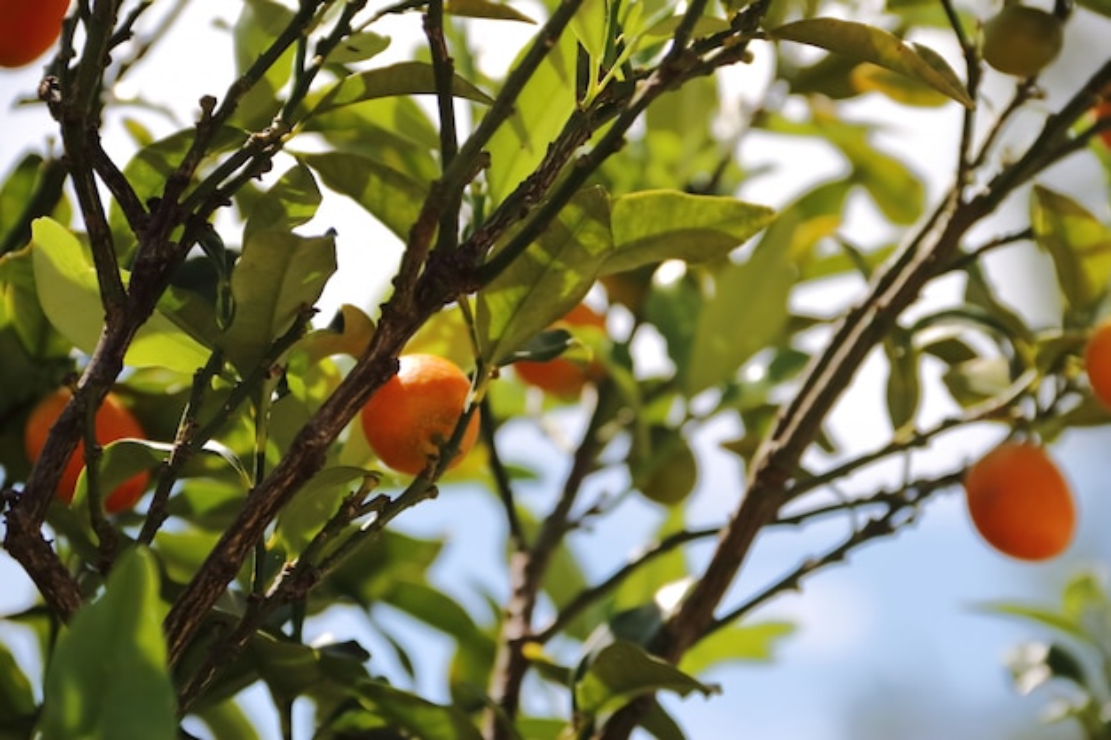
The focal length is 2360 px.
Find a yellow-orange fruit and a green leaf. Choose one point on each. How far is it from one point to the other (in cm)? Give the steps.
Yellow-orange fruit: pixel (105, 433), depth ≈ 65.8 cm
Green leaf: pixel (875, 52), depth ≈ 60.0 cm
Gap across the image ≈ 22.9 cm
Depth gap = 65.8 - 60.0 = 5.8 cm
Straight-line distance = sqrt(gap across the image^2 + depth gap^2) = sqrt(22.9^2 + 5.8^2) = 23.6 cm
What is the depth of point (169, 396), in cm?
70.3
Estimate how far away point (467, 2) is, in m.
0.62
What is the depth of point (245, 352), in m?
0.58
